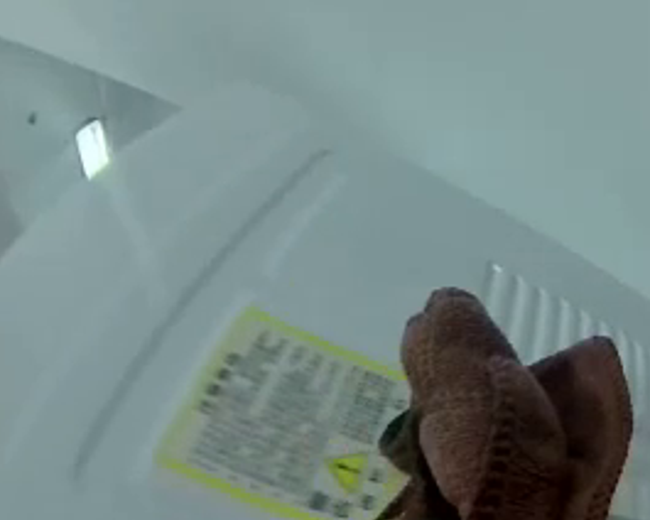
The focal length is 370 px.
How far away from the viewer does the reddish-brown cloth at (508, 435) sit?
Looks like 6.9 centimetres.
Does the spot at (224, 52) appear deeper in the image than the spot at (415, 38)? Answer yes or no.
Yes
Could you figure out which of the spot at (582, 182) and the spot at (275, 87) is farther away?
It's the spot at (275, 87).
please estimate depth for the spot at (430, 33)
29.6 centimetres from the camera.
